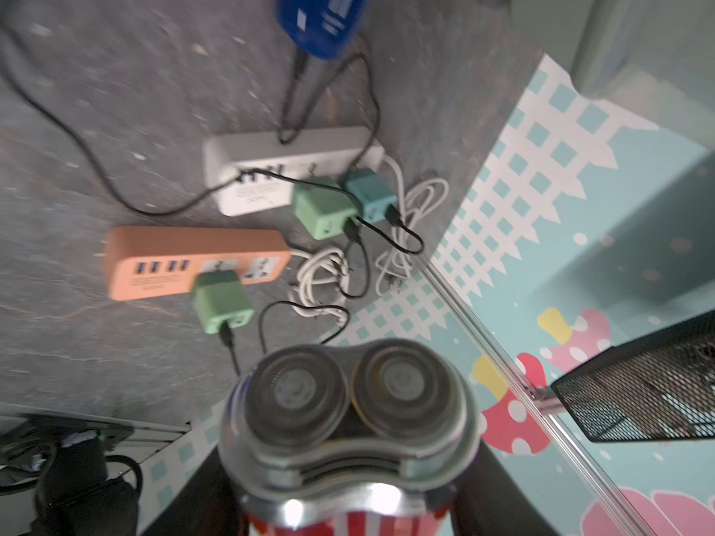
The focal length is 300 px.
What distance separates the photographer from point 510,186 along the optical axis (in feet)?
1.94

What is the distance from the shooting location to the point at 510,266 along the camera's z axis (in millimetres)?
682

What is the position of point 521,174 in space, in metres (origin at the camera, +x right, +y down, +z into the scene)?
(0.302, -0.161, 0.560)

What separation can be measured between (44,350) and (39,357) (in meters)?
0.01

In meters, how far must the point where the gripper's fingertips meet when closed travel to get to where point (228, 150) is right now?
0.19

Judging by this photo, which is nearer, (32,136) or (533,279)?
(32,136)

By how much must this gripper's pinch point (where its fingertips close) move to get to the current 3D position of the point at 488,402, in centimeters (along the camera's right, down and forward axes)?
(33.8, 27.4, 69.4)

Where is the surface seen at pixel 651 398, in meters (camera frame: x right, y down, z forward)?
(0.336, 0.140, 0.358)

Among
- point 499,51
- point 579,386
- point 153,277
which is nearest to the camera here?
point 153,277

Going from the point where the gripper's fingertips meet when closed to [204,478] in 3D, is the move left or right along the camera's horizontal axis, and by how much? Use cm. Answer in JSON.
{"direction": "left", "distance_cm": 2.7}

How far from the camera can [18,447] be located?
32.6 centimetres

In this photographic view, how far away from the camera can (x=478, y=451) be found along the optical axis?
6.6 centimetres

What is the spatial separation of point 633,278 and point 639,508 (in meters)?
0.54

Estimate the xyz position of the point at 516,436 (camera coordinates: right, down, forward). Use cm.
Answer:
(38.8, 38.6, 76.0)

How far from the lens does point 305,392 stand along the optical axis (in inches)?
2.50

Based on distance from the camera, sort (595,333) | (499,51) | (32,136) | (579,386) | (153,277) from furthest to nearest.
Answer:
(595,333)
(579,386)
(499,51)
(153,277)
(32,136)

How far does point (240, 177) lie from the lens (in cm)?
21.2

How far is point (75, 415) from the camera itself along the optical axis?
365 millimetres

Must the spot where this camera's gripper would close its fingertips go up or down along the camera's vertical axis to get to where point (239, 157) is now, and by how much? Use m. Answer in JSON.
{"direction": "up", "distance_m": 0.122}

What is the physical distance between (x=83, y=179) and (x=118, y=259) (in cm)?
5.4

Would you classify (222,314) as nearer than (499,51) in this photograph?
Yes

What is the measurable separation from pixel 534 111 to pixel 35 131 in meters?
0.59

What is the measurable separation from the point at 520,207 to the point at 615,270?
7.00 inches

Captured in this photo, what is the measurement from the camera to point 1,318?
21.4 centimetres

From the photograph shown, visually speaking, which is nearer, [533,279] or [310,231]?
[310,231]

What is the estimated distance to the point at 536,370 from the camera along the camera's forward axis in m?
0.76

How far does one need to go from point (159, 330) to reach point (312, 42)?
32.6 centimetres
